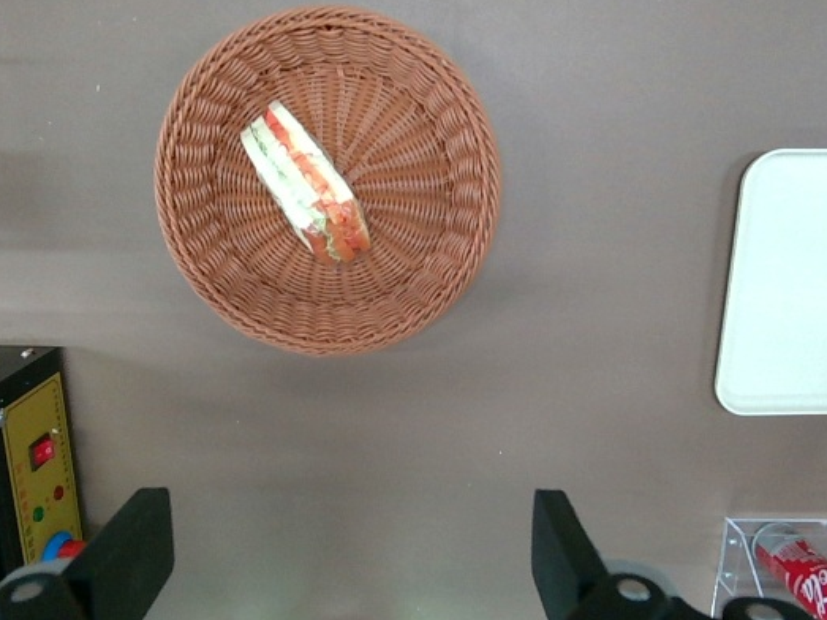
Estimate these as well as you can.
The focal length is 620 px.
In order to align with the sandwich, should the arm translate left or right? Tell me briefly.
Left, that's it.

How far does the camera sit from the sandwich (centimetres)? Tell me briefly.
About 46.5cm from the camera.

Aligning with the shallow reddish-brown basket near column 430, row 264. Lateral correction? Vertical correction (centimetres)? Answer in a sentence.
You'd go 4.0cm to the right and 1.9cm up.

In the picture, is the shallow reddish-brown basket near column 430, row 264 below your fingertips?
No.

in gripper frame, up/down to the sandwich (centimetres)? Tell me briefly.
9.1cm up.

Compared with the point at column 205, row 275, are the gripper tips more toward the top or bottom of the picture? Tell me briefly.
The gripper tips are closer to the bottom edge than the point at column 205, row 275.

